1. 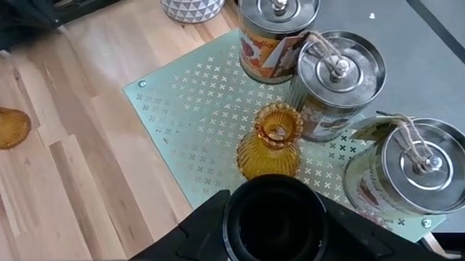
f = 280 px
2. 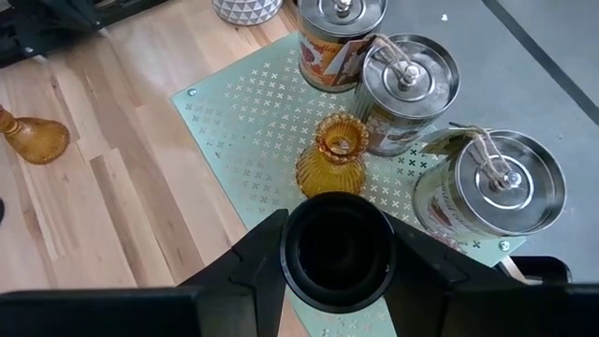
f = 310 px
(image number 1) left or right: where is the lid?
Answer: right
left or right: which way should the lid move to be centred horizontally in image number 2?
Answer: left
